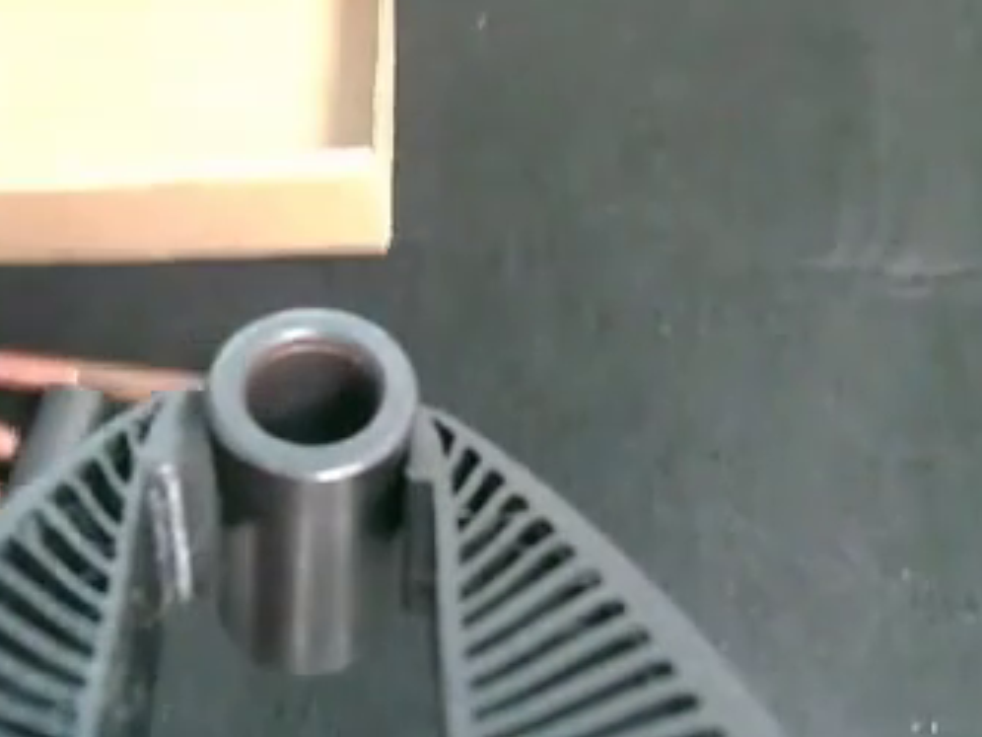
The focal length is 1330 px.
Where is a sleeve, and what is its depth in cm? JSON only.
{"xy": [306, 519], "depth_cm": 12.3}
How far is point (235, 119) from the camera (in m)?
0.389
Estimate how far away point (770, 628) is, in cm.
30.0
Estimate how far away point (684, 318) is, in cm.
34.3
